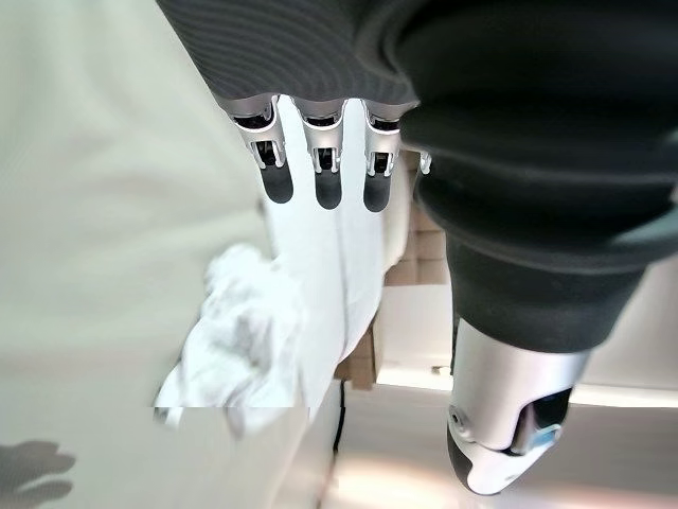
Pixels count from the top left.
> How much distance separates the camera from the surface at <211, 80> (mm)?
87 millimetres
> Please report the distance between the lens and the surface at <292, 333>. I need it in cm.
51.8 centimetres
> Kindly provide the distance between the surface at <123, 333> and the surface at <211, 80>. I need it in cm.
28.9 centimetres
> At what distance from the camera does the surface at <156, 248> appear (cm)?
32.7 centimetres
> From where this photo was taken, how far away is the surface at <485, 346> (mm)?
68 millimetres
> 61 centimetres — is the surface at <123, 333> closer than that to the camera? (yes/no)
Yes
